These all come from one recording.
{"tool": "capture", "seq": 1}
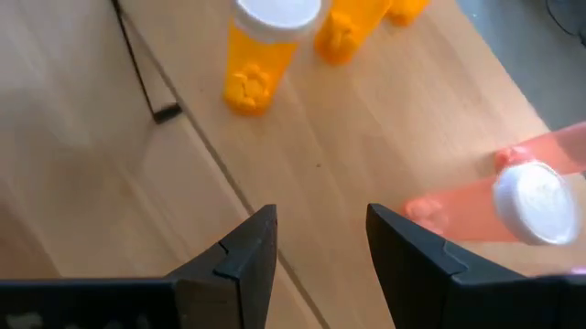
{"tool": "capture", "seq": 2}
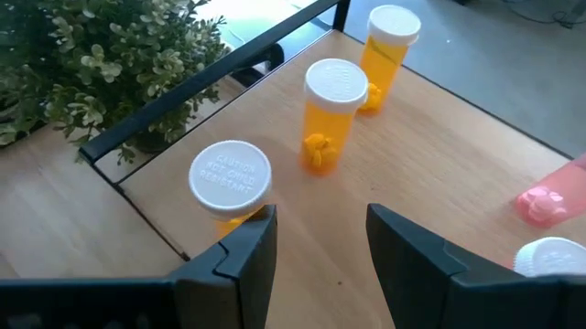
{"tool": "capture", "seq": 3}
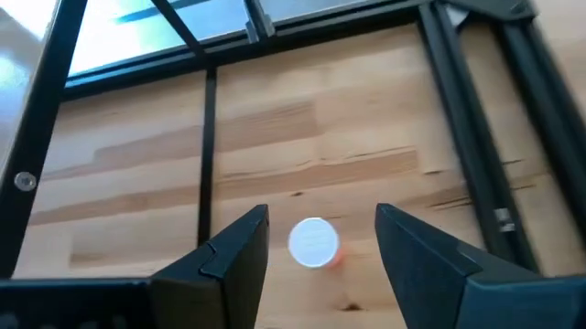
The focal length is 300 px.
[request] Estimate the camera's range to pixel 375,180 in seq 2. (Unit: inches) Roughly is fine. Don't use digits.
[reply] Seven inches.
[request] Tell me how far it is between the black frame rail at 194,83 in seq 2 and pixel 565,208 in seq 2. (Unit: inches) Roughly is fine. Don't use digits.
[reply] Eight inches.
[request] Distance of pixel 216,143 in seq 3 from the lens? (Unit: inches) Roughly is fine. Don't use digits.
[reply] Eleven inches.
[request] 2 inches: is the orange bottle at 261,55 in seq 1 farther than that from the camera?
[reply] Yes.
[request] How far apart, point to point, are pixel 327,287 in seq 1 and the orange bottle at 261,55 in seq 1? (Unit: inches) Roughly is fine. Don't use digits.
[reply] Four inches.
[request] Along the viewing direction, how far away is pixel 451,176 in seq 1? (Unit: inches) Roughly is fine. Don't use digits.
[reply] Six inches.
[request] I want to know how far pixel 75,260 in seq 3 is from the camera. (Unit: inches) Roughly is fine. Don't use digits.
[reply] Ten inches.
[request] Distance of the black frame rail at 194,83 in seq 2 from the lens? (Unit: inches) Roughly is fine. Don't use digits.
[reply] Six inches.
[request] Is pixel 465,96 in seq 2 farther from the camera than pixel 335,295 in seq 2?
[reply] Yes.
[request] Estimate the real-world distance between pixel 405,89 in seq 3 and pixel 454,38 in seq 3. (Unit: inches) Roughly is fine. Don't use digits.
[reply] Two inches.
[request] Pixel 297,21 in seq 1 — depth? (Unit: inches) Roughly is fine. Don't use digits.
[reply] Three inches.
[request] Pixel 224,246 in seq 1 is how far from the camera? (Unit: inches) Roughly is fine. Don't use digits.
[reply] Three inches.
